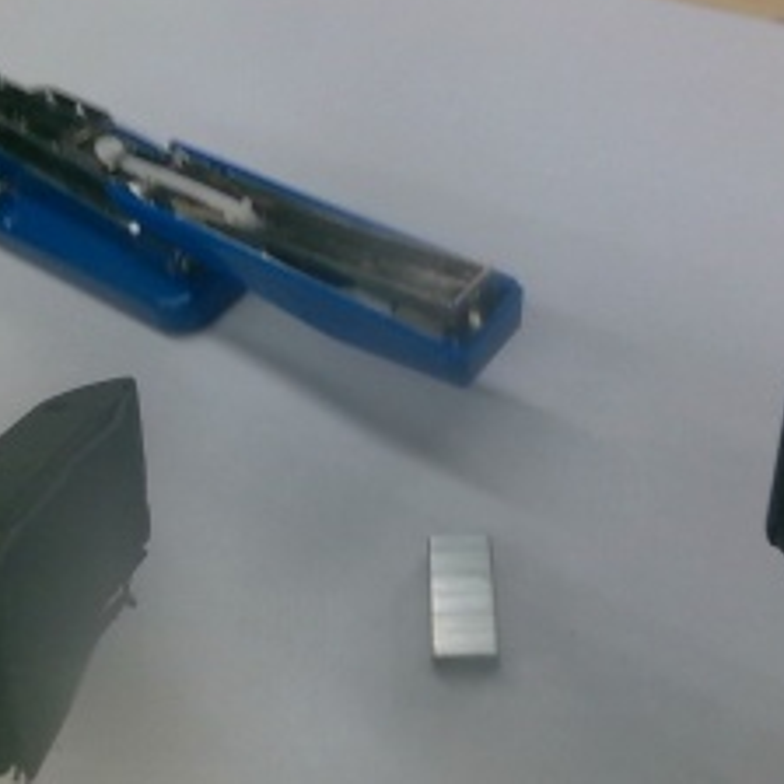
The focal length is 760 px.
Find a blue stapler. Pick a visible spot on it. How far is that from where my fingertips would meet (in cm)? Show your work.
Where the fingertips would meet: pixel (447, 421), depth ≈ 11.2 cm
Blue stapler: pixel (145, 215), depth ≈ 20.0 cm
Forward = object depth − fingertip depth = 20.0 − 11.2 = 8.8 cm
Right of the fingertips ≈ -7.2 cm
Down from the fingertips ≈ -4.8 cm
Distance = √(forward² + right² + down²) = √(8.8² + (-7.2)² + (-4.8)²) = 12.3 cm
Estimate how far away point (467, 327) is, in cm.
15.1
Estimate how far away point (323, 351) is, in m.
0.198
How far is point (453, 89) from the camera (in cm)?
26.9
